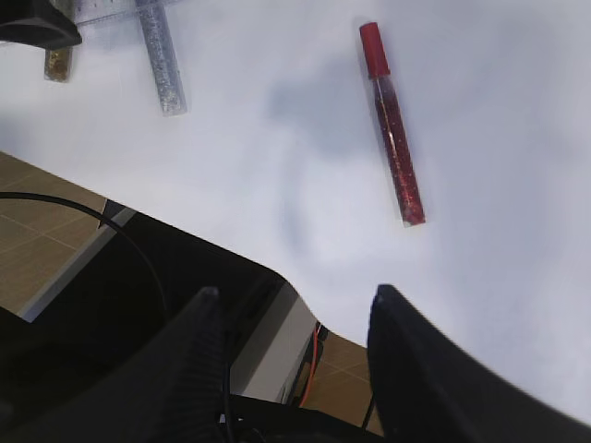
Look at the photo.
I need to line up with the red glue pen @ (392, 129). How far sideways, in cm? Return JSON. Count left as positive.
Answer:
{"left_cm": -6.6}
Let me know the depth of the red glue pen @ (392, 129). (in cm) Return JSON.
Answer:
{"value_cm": 28.6}
